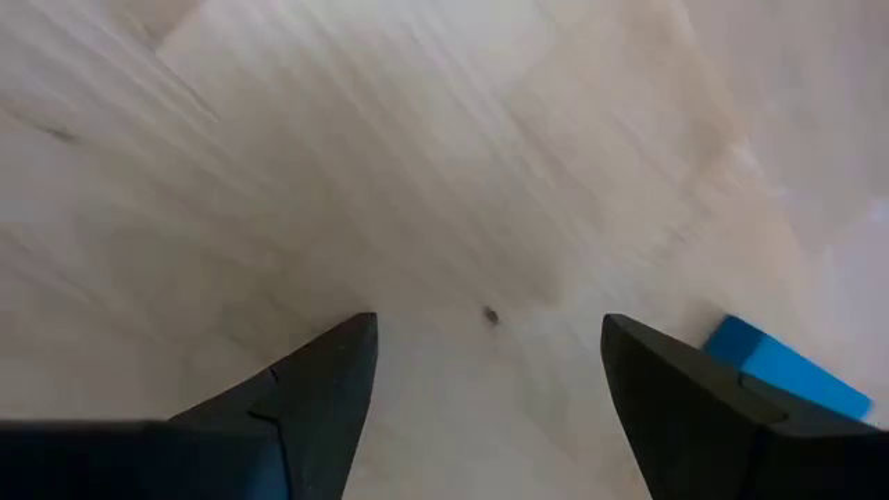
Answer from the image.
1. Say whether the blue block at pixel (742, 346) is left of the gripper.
no
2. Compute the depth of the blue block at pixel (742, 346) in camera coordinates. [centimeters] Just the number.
12.8
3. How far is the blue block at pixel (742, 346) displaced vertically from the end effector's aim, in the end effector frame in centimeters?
1.5 down
